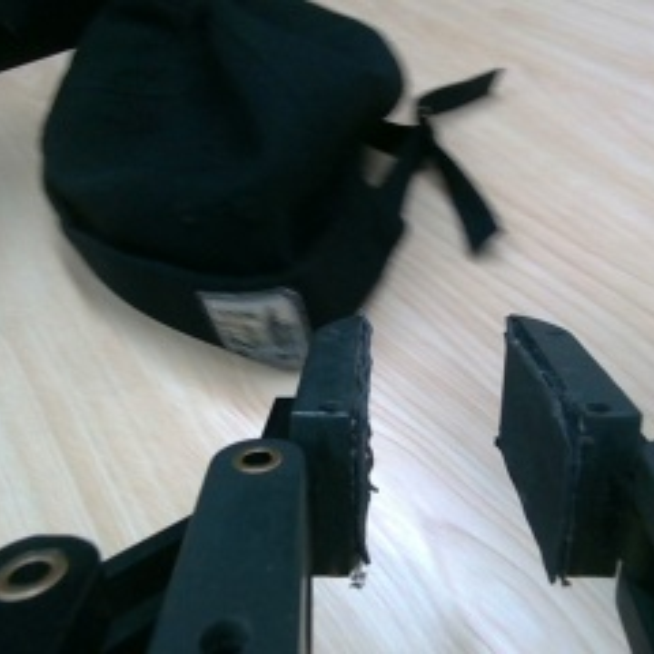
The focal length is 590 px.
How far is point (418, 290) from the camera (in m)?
0.24
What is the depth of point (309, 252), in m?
0.20
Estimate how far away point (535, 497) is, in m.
0.09
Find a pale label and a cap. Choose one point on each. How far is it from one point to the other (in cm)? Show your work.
Pale label: pixel (254, 325), depth ≈ 20.1 cm
Cap: pixel (219, 134), depth ≈ 20.0 cm
Gap across the image ≈ 6.6 cm
Depth gap = 20.1 - 20.0 = 0.1 cm
Distance = √(gap across the image² + depth gap²) = √(6.6² + 0.1²) = 6.6 cm
